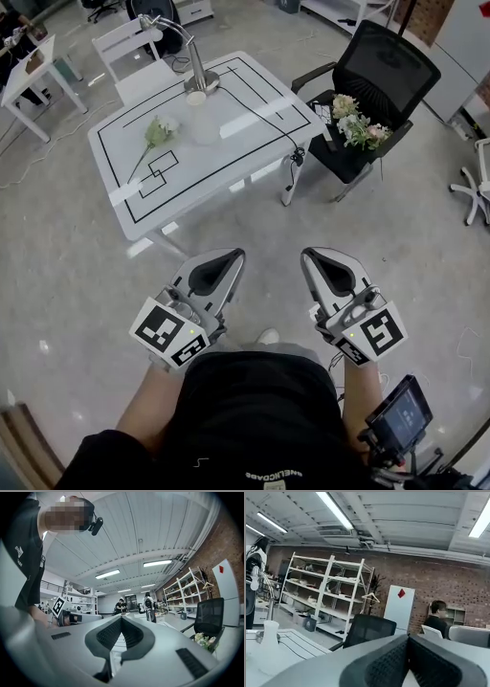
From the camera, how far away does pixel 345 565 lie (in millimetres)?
3342

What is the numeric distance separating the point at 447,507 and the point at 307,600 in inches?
177.47

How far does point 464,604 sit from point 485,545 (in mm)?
1600

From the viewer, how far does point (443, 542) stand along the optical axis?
2.520 metres

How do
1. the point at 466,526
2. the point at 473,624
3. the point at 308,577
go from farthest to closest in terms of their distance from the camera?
the point at 308,577
the point at 473,624
the point at 466,526

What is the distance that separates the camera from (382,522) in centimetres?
254.2

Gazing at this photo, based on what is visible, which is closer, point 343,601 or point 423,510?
point 423,510

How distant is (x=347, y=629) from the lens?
2874 millimetres

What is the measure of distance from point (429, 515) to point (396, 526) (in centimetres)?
89.8

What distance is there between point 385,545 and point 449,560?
70.06 inches

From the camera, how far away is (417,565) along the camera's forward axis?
116.46 inches

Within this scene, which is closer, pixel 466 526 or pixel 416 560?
pixel 466 526

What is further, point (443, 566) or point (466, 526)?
point (443, 566)

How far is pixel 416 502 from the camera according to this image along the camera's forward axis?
1626 mm

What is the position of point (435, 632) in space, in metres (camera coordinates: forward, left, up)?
(1.444, -0.887, -0.619)

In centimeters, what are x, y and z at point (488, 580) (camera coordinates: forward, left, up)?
(206.4, -297.0, 14.2)

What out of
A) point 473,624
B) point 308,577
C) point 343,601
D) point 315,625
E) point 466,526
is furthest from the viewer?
point 308,577

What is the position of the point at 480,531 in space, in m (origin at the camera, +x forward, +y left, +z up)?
(1.213, -1.738, 0.909)

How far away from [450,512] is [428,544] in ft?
4.528

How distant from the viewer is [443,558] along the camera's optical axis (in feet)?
8.222

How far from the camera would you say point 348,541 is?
3.562 m

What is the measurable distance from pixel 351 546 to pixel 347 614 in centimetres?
208.2

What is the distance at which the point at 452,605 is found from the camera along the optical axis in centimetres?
242.9
